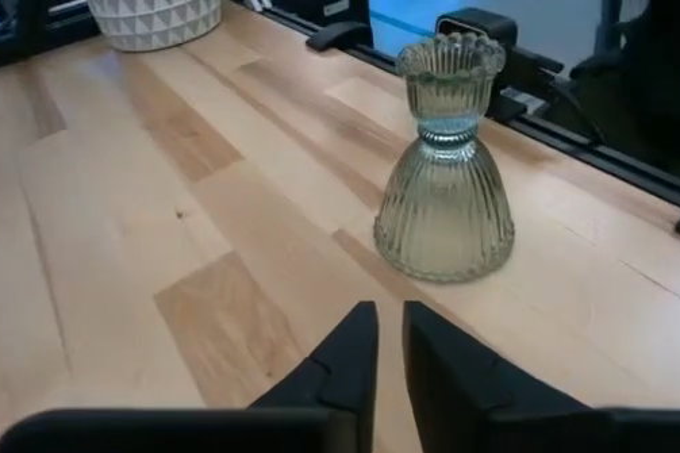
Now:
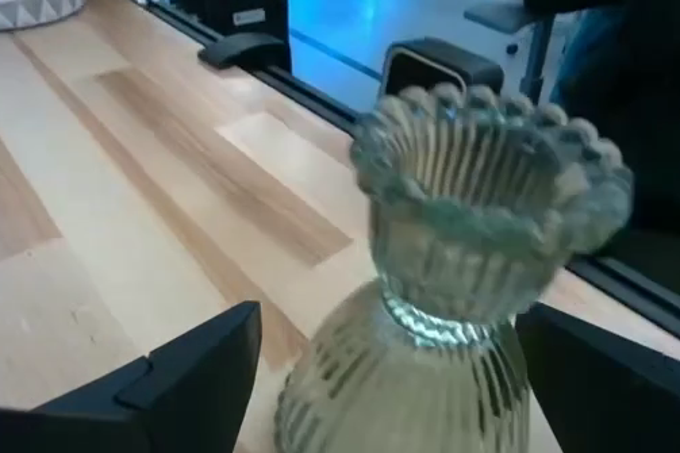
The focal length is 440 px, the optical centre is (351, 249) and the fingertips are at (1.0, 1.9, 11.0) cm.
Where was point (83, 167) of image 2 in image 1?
[247, 122]
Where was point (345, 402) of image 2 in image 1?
[409, 199]
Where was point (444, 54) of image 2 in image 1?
[473, 18]
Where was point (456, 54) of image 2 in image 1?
[482, 17]
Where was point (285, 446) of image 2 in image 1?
[382, 246]
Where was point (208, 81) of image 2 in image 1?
[315, 61]
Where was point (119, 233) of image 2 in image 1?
[277, 154]
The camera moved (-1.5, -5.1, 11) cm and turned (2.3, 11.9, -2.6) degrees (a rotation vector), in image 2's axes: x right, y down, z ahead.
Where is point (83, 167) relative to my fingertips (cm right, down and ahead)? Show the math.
In image 1: (247, 122)
Lens distortion: small
With the camera's turn undone = (247, 122) rotated by (-2.3, -11.9, 2.6) degrees = (152, 125)
Shift in x = 152 − 83 = 69 px
Pixels from centre = 152 − 351 = -199 px
Depth = (focal length × move right − pixels from centre × move ahead) / shift = (440 × (-1.5) − (-199) × 11) / 69 = (-660 − (-2189)) / 69 = 1529 / 69 = 22.2 cm
Right of the camera ≈ -13.7 cm
Down from the camera ≈ -4.2 cm
Offset = (right, down, depth) − fingertips = (-13.7, -4.2, 22.2) − (1.0, 1.9, 11.0) = (-14.7, -6.1, 11.2) cm
Between the fingers? no
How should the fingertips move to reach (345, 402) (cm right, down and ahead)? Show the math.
In image 1: (409, 199)
Lens distortion: small
With the camera's turn undone = (409, 199) rotated by (-2.3, -11.9, 2.6) degrees = (319, 218)
Shift in y = 218 − 402 = -184 px
Pixels from centre = 218 − 249 = -31 px
Depth = (focal length × move down − pixels from centre × move ahead) / shift = (440 × (-5.1) − (-31) × 11) / (-184) = (-2244 − (-341)) / (-184) = -1903 / (-184) = 10.3 cm
Right of the camera = (x − centre x) × depth / focal length = (345 − 351) × 10.3 / 440 = -0.1 cm
Down from the camera = (y − centre y) × depth / focal length = (402 − 249) × 10.3 / 440 = 3.6 cm
Offset = (right, down, depth) − fingertips = (-0.1, 3.6, 10.3) − (1.0, 1.9, 11.0) = (-1.1, 1.7, -0.7) cm
Between the fingers? maybe
